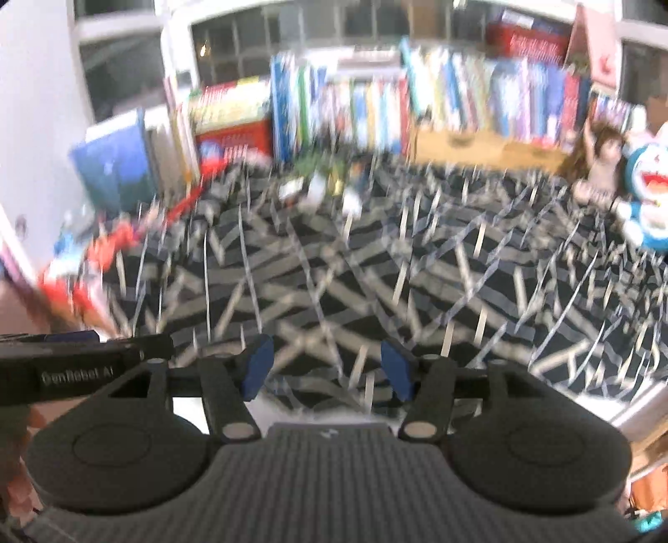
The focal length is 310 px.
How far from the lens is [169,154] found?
25.50 inches

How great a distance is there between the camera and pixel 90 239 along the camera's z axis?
18.62 inches

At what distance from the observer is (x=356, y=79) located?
2.232ft

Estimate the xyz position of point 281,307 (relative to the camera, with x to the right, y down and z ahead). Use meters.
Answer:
(-0.067, 0.053, 0.405)

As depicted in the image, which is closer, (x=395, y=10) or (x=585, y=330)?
(x=585, y=330)

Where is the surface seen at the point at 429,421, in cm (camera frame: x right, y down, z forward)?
(2.1, 3.3, 5.9)

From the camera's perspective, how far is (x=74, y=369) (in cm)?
9.3

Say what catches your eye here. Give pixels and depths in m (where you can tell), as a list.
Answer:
- patterned cloth (334, 284): 0.428 m
- doll (599, 163)
- trash (322, 190): 0.602 m

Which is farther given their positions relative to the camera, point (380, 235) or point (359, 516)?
point (380, 235)

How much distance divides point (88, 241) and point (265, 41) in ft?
2.771

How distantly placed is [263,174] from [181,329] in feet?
1.566

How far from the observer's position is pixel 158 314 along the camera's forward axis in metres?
0.406

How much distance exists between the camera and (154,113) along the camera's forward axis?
0.595 meters

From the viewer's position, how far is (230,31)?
32.18 inches

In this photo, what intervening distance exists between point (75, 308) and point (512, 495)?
628 mm

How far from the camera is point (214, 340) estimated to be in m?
0.369

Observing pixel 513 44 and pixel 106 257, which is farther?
pixel 513 44

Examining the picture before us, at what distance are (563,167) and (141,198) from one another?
1058 mm
